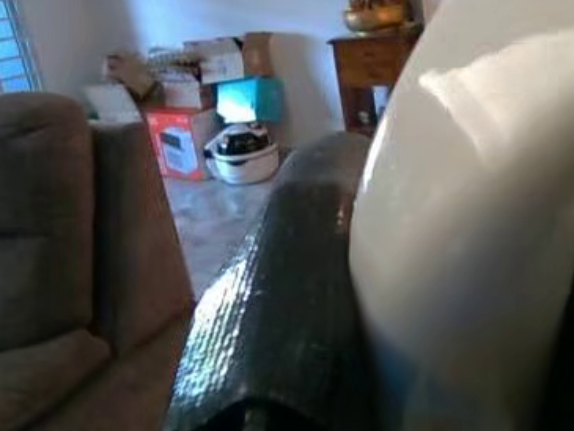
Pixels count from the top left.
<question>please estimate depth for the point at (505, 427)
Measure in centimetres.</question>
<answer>6.6 cm.</answer>
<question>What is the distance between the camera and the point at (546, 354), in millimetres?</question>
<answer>61 mm.</answer>
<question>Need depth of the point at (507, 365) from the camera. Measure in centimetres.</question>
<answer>6.0 cm.</answer>
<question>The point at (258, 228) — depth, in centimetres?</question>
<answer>6.9 cm.</answer>
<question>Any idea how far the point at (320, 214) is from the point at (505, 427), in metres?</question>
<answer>0.029 m.</answer>
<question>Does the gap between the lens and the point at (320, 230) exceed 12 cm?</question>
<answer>No.</answer>
